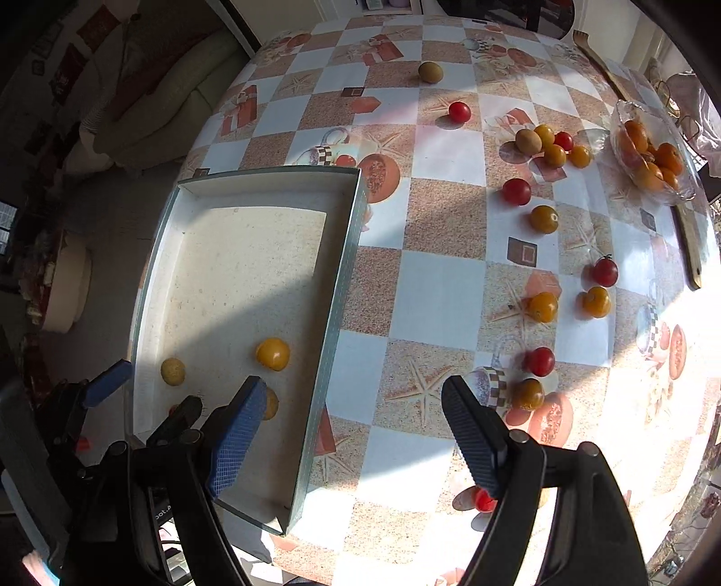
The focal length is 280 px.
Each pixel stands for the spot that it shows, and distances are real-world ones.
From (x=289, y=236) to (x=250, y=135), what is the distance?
0.551 feet

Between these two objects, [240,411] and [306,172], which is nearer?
[240,411]

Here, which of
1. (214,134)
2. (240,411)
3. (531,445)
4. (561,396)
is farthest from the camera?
(214,134)

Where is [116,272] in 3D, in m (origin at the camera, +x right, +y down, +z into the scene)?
(-1.389, -0.206, 1.178)

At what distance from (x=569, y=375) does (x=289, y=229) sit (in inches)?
10.16

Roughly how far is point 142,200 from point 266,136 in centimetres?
155.5

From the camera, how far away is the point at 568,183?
174 mm

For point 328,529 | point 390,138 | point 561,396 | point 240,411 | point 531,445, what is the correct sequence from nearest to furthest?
1. point 531,445
2. point 240,411
3. point 561,396
4. point 328,529
5. point 390,138

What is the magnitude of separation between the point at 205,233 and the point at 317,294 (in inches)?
5.93

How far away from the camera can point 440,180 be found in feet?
0.673

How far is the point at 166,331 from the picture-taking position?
0.822 ft

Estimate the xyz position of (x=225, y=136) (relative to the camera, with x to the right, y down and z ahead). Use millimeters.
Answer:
(-165, -221, 280)

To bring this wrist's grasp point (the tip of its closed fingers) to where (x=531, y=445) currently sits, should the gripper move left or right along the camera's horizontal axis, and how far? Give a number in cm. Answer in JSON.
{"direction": "right", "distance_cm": 5.3}

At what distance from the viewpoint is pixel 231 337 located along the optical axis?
0.226 m

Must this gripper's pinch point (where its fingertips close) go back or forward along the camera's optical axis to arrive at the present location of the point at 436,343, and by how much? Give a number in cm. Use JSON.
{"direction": "forward", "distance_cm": 5.9}

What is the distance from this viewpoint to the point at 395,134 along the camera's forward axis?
222 millimetres

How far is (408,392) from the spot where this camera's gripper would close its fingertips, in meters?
0.074

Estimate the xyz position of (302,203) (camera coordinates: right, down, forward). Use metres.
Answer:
(-0.045, -0.092, 0.231)

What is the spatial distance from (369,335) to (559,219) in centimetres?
18.6

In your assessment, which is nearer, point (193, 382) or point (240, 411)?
point (240, 411)

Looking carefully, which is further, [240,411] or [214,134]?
[214,134]

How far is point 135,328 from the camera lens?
0.728 ft

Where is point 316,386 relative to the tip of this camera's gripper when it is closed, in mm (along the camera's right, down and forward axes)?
(-25, 13, 41)

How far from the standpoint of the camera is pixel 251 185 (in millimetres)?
235

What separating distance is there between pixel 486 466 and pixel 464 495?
143 millimetres

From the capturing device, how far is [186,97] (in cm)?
61.0

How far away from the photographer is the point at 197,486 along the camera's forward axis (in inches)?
2.10
